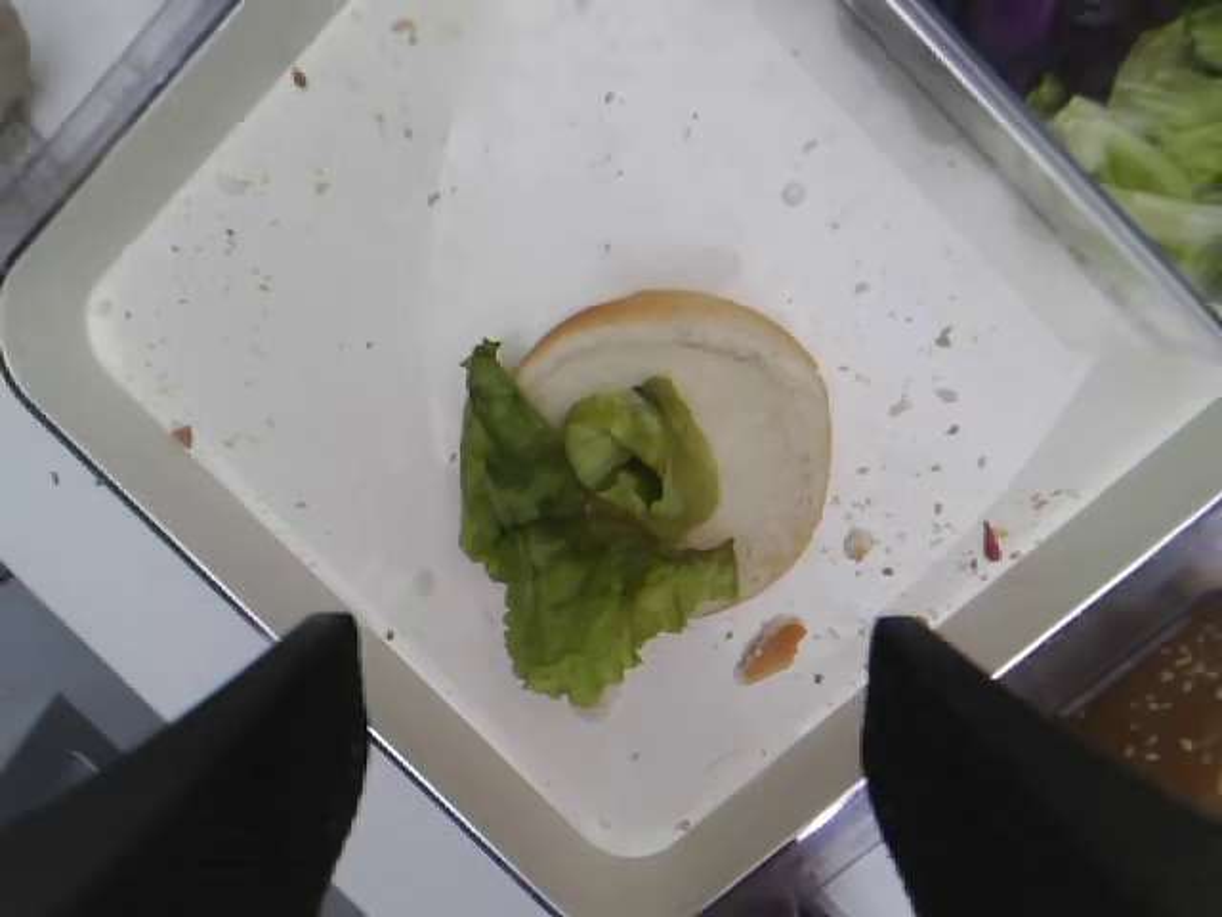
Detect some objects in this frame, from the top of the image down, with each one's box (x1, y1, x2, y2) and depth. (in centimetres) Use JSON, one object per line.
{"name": "white tray", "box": [4, 0, 1220, 915], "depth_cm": 25.9}
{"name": "metal food container", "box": [844, 0, 1220, 357], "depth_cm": 20.0}
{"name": "green lettuce leaf", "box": [1027, 73, 1071, 118], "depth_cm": 22.7}
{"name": "green lettuce leaf", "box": [1050, 96, 1193, 201], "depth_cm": 22.1}
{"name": "green lettuce leaf", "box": [460, 342, 739, 707], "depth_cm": 23.2}
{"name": "brown food crumb", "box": [844, 527, 876, 564], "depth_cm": 26.1}
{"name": "brown food crumb", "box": [737, 619, 808, 684], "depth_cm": 26.5}

